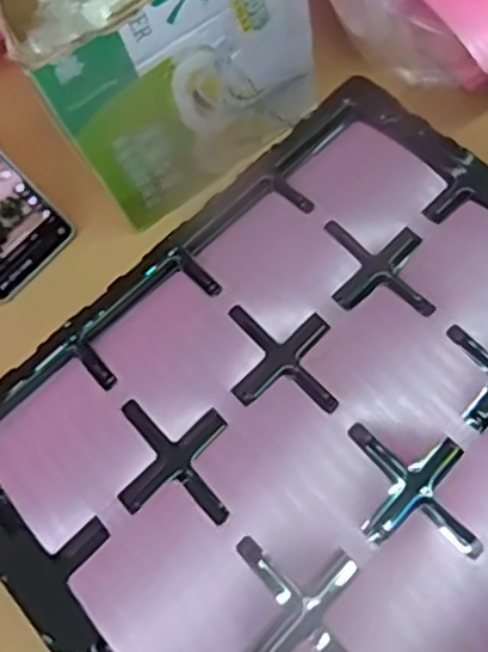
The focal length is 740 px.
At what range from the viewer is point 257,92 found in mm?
541

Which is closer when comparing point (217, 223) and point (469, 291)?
point (469, 291)

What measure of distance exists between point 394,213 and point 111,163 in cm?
19.4

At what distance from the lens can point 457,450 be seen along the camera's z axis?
420 millimetres

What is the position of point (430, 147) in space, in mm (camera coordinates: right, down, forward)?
(129, -123, 495)

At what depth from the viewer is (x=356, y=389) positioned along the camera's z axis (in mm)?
437

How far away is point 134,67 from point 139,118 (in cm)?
5.0

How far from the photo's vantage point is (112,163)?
0.51 meters

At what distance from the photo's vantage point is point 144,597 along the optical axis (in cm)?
42.2

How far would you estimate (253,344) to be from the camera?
46.4cm

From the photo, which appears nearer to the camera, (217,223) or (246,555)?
(246,555)

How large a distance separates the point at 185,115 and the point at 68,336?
0.16 meters

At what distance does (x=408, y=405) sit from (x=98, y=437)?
0.18 m

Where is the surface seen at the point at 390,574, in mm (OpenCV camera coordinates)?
(77, 126, 405)

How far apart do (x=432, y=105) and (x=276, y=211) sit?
19.3 centimetres

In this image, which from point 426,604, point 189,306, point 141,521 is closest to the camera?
point 426,604

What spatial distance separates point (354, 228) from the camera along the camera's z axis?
0.48 m

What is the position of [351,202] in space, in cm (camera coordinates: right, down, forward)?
(7.2, -8.3, 49.0)

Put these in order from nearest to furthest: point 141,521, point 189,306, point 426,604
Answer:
1. point 426,604
2. point 141,521
3. point 189,306

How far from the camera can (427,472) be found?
0.42 meters

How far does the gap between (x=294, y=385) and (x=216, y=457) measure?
0.193 ft

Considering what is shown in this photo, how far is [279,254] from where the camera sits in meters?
0.48
